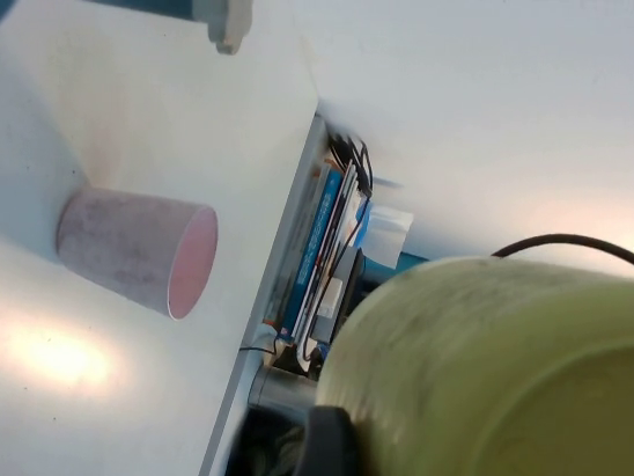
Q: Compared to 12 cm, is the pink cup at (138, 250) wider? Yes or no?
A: no
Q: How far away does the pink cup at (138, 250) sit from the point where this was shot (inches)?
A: That's 16.8 in.
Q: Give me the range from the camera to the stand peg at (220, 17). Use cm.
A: Its depth is about 24.9 cm.
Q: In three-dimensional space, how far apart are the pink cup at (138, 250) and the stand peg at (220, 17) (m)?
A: About 0.202 m.
